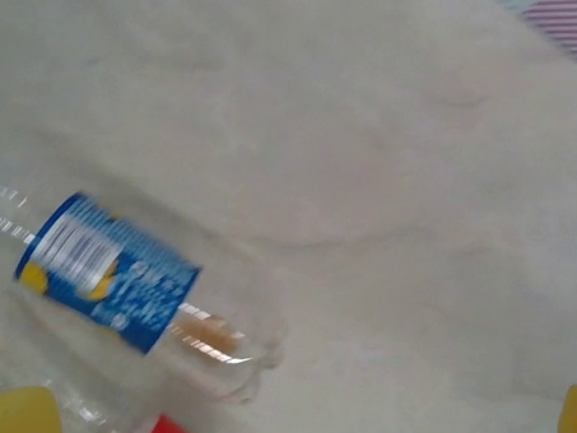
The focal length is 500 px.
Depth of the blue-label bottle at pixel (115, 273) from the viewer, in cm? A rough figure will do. 25 cm
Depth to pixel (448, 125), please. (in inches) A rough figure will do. 17 in
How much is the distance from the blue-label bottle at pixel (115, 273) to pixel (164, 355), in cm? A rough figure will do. 8 cm
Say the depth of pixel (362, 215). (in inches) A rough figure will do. 15 in
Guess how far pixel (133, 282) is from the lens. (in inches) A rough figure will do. 10 in
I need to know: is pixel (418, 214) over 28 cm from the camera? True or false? True
